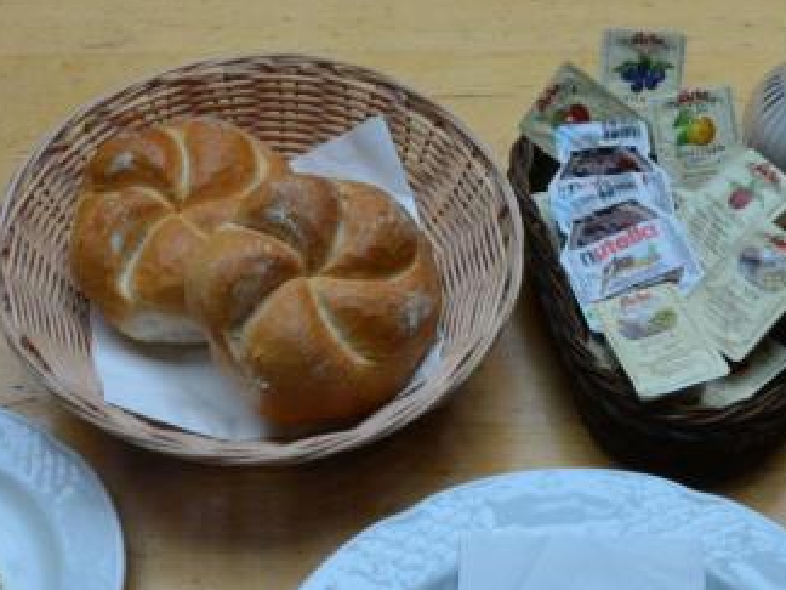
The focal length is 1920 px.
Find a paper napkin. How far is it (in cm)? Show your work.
Pixel: (192, 367)
Edges: (144, 413), (394, 146)
Size in the image = sqrt((394 - 144)**2 + (413 - 146)**2) = 366 px
Actual size ~ 15.0 cm
Distance from the camera = focal length * actual size / size in the image = 1920 * 15.0 / 366 = 78.7 cm
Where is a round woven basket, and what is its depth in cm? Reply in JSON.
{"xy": [294, 129], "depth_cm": 86.3}
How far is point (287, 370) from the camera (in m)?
0.742
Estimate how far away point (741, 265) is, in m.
0.768
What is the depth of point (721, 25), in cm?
92.8
